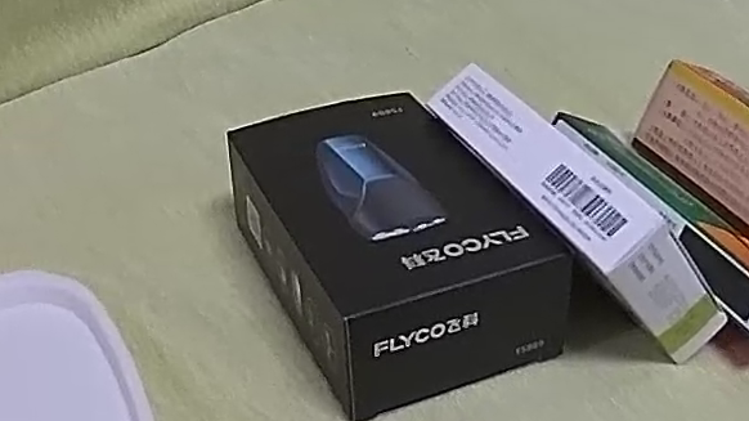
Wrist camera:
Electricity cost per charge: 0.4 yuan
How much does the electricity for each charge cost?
0.4 yuan
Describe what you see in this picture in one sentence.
A black FLYCO box with a picture of a shaver-like device sits on a pale green cloth, with a white barcoded box leaning against it, other colorful boxes to the right and part of a white tray-like object at the lower left.
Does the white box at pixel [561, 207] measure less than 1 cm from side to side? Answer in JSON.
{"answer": false}
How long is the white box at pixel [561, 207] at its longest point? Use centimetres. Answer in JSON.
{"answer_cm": 13.4}
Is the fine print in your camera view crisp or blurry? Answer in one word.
Blurry
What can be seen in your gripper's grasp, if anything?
nothing visible
